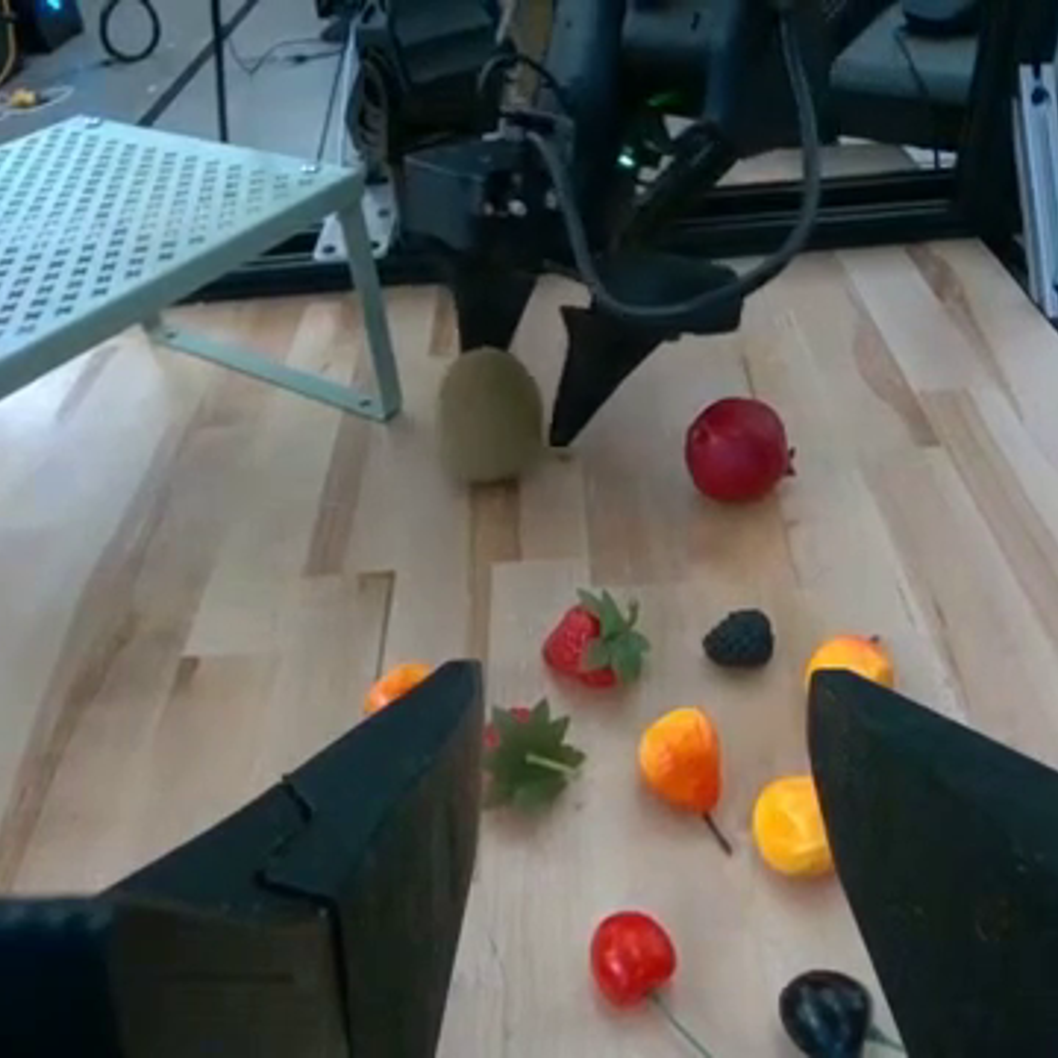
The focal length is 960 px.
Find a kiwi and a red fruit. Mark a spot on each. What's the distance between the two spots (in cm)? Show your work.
Kiwi: pixel (489, 412), depth ≈ 46.2 cm
Red fruit: pixel (739, 454), depth ≈ 42.3 cm
Offset across the image ≈ 11.6 cm
Depth offset = 46.2 - 42.3 = 3.9 cm
Distance = √(offset across the image² + depth offset²) = √(11.6² + 3.9²) = 12.2 cm
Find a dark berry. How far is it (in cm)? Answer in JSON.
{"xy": [739, 645], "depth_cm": 36.4}
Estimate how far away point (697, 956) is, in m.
0.290
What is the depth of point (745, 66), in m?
0.354
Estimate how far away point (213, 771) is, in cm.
35.6
